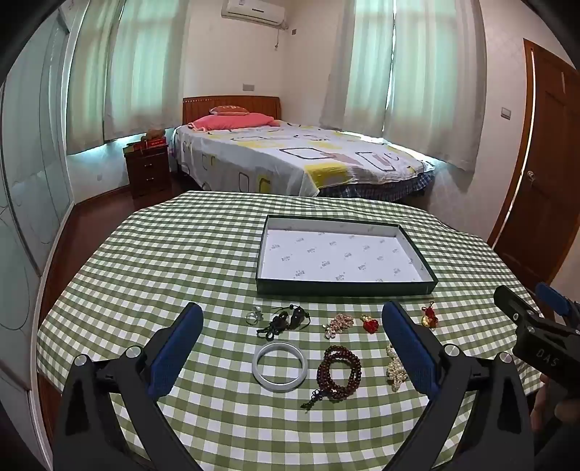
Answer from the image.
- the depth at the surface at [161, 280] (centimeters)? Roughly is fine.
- 34 centimeters.
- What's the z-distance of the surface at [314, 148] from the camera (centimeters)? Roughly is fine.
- 111 centimeters.
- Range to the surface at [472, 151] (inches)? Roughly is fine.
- 47 inches.
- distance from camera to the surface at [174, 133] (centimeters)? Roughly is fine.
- 190 centimeters.
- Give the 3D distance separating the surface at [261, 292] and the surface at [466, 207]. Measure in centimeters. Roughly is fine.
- 187 centimeters.
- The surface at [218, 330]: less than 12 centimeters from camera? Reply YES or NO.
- NO.
